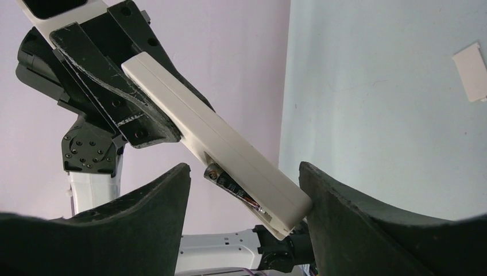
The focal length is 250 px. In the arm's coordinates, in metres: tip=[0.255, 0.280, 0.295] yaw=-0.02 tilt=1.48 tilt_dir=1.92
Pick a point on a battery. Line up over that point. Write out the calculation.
Battery: at (217, 175)
Where the gripper would land: (244, 167)
Error right in the image ≈ 0.009 m, ignoring height (the point only appears left of the landing spot because of the viewpoint)
Error up in the image ≈ -0.007 m
Image right, in the arm's axes = (cos(yaw), sin(yaw)) = (cos(-0.02), sin(-0.02)) = (1.000, -0.020)
Image up, in the arm's axes = (-sin(yaw), cos(yaw)) = (0.020, 1.000)
Move = error right × image right + error up × image up = 0.009 × (1.000, -0.020) + (-0.007) × (0.020, 1.000) = (0.009, -0.007) m
Goal = tip + move = (0.255, 0.280) + (0.009, -0.007) = (0.264, 0.273) m
Length of the move = √(0.009² + (-0.007)²) = 0.011 m
Lined up already (within 0.02 m)? 0.011 < 0.02, so yes
